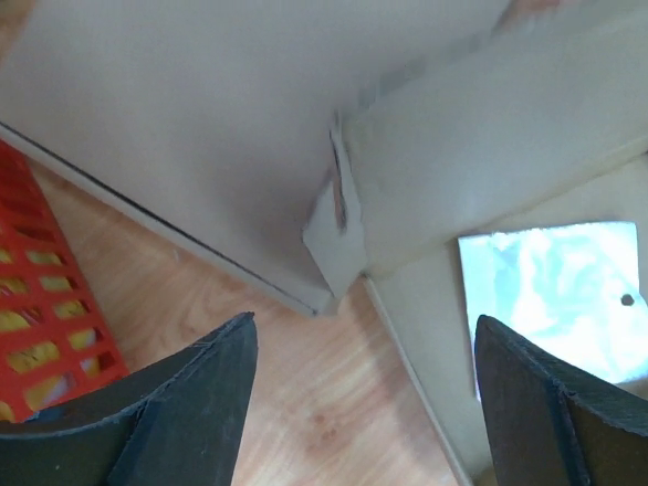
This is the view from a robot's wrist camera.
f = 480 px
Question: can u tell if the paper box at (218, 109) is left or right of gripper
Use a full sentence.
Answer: To line up with the paper box at (218, 109), the gripper must shift left.

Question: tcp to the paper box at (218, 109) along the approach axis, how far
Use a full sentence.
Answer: The fingertips would draw even with the paper box at (218, 109) after a forward move of 11.3 cm.

